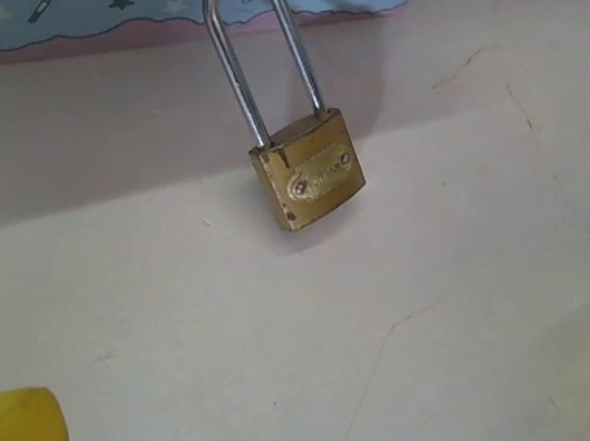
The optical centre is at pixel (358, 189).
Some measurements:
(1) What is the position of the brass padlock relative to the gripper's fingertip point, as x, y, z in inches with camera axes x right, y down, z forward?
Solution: [-0.6, -1.6, 3.1]
